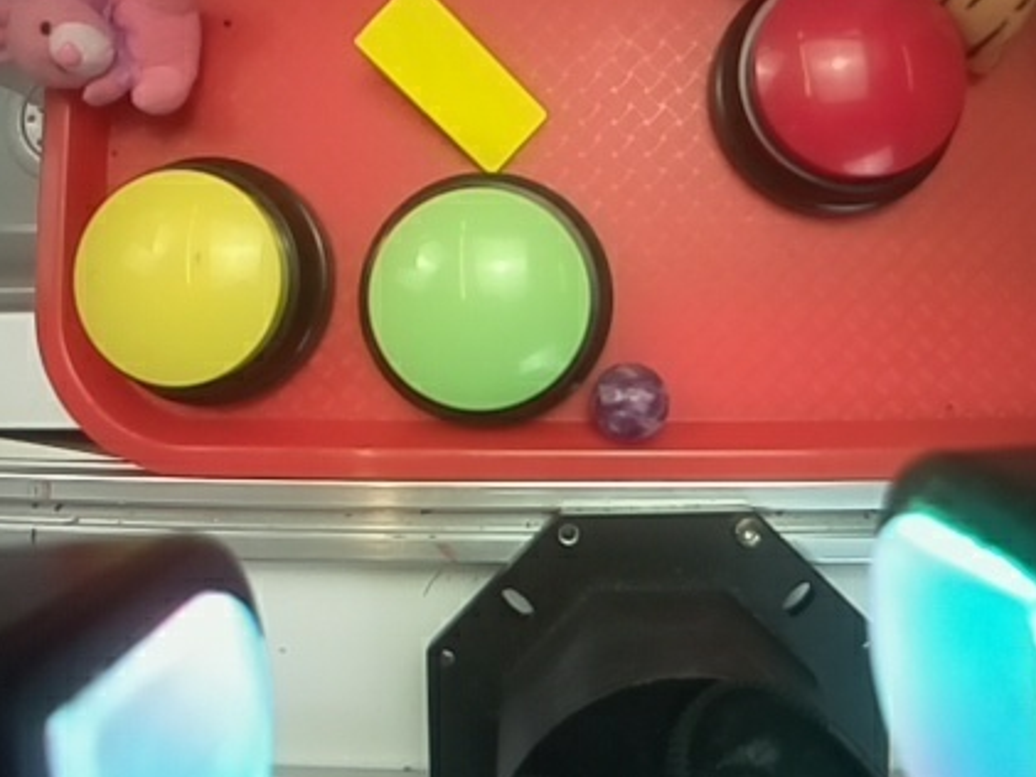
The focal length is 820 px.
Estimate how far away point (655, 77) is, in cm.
29.2
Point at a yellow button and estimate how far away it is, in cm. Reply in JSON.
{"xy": [183, 279], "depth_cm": 25.5}
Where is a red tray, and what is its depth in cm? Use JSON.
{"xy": [1012, 357], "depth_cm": 28.7}
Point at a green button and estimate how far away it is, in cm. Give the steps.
Location: (483, 296)
Opposite edges: (362, 298), (609, 298)
Span in the image = 609 - 362 = 247 px
Real span ≈ 7.9 cm
Depth = focal length * real span / span in the image = 820 * 7.9 / 247 = 26.2 cm
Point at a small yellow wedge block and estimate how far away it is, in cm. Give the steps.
Location: (451, 72)
Opposite edges: (381, 7), (520, 146)
Span in the image = sqrt((520 - 381)^2 + (146 - 7)^2) = 197 px
Real span ≈ 6.5 cm
Depth = focal length * real span / span in the image = 820 * 6.5 / 197 = 27.1 cm
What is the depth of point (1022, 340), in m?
0.29
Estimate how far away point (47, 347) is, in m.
0.28
